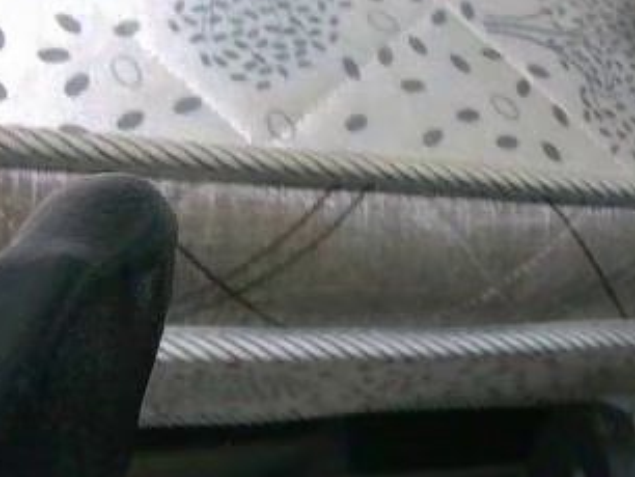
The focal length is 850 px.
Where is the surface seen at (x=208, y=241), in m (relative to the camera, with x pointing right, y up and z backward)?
(-0.033, -0.001, -0.268)

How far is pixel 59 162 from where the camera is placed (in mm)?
248

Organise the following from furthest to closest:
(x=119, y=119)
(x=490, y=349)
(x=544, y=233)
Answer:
(x=490, y=349) → (x=544, y=233) → (x=119, y=119)

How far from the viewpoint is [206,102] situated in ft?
0.88

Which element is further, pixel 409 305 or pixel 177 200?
pixel 409 305

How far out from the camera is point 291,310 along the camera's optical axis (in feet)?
0.97

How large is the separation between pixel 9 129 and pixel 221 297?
0.08 meters

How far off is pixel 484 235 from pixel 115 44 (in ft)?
0.45

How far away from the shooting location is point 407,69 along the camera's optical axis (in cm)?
29.8

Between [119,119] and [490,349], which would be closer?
[119,119]

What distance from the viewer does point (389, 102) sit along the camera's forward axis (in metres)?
0.29

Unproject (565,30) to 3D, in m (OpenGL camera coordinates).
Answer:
(0.099, 0.084, -0.329)

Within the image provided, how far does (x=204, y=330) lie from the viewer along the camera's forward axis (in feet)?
0.98

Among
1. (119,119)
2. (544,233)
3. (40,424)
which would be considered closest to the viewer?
(40,424)

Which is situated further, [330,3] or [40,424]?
[330,3]

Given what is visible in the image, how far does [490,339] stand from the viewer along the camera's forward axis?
1.100 feet

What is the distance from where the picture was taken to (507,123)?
0.30 meters

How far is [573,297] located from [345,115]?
11.9cm

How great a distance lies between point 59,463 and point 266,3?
23.9 cm

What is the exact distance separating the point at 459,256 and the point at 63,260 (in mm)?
228

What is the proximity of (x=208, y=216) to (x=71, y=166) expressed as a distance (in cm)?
4.2

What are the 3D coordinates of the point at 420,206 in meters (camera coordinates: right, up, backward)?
(0.035, 0.011, -0.284)

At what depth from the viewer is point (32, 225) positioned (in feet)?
0.29
